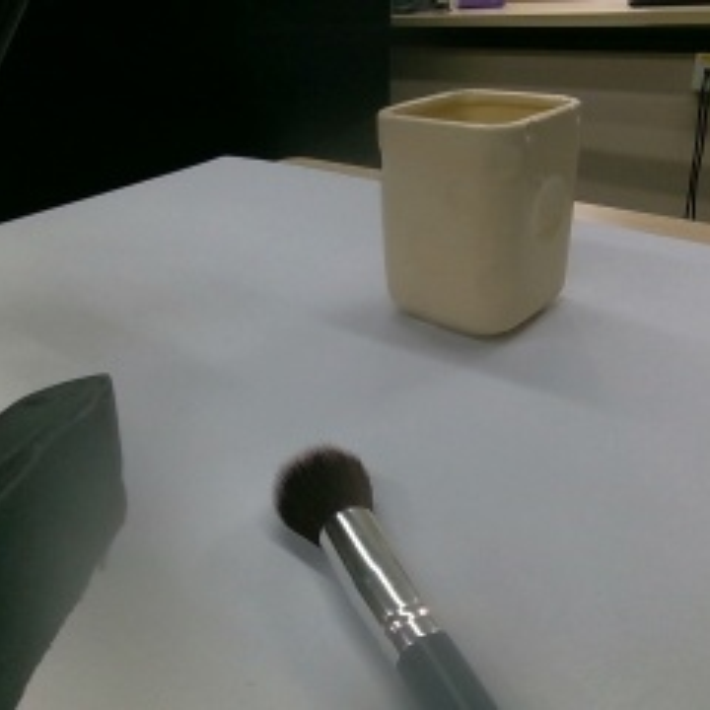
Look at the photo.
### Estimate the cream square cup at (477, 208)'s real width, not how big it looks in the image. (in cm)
Looks like 9.6 cm.

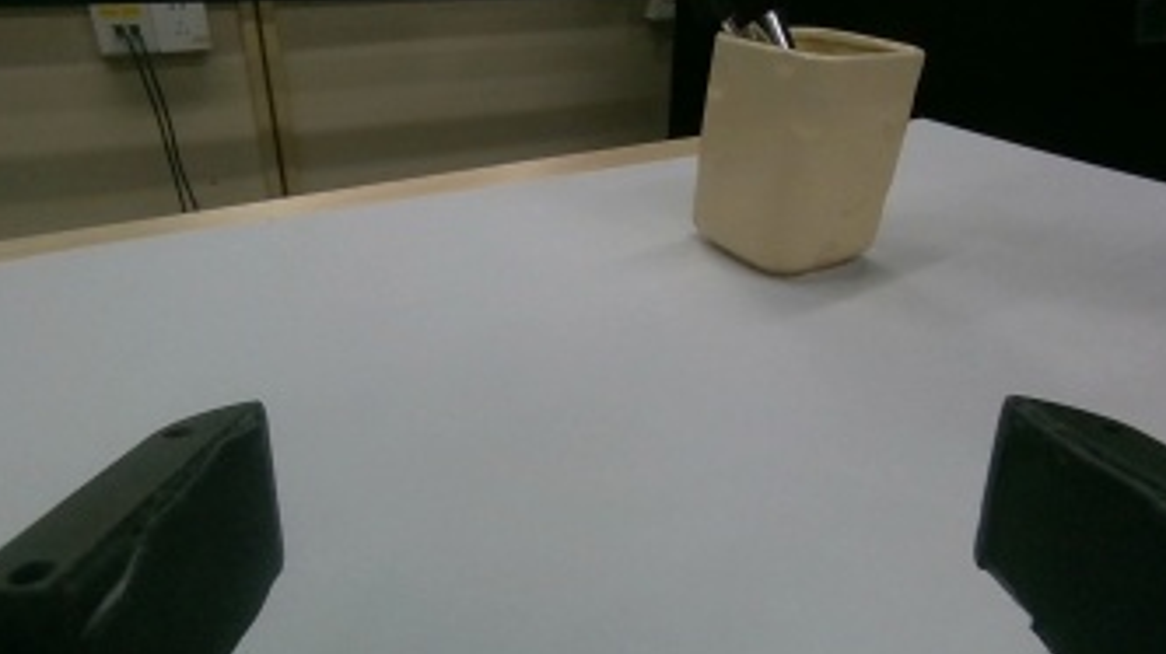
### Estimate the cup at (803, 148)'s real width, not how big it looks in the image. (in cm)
Looks like 9.8 cm.

